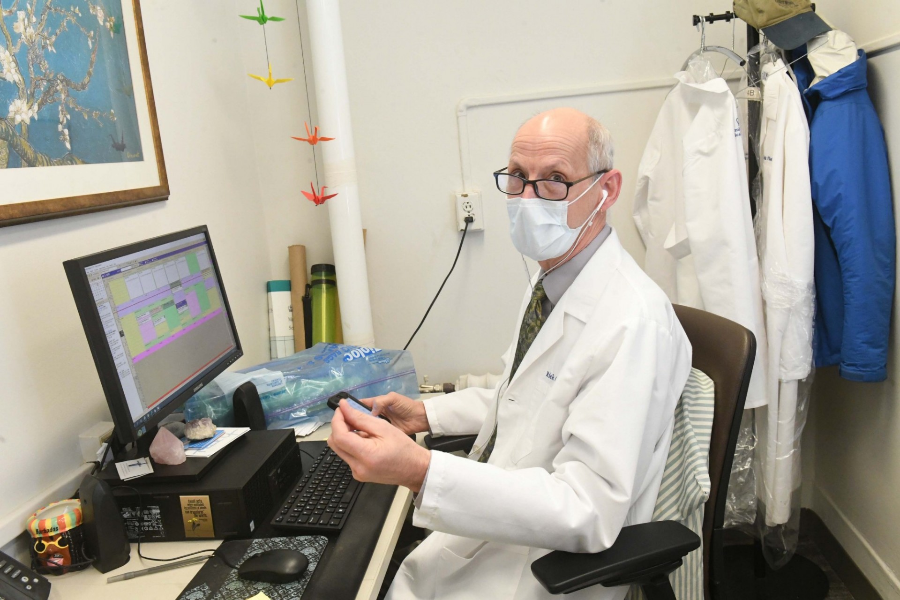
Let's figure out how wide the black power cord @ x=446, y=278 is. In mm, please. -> Edge to edge, the black power cord @ x=446, y=278 spans 7 mm.
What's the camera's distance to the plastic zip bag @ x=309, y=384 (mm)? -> The camera is separated from the plastic zip bag @ x=309, y=384 by 1795 mm.
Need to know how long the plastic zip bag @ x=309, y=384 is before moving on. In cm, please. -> The span of the plastic zip bag @ x=309, y=384 along its longest direction is 50.9 cm.
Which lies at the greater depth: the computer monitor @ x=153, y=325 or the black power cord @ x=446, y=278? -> For the computer monitor @ x=153, y=325 versus the black power cord @ x=446, y=278, the deeper object is the black power cord.
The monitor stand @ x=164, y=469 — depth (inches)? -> Along the camera's viewing axis, the monitor stand @ x=164, y=469 is 54.4 in out.
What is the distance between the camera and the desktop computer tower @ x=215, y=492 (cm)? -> The estimated depth of the desktop computer tower @ x=215, y=492 from the camera is 134.1 cm.
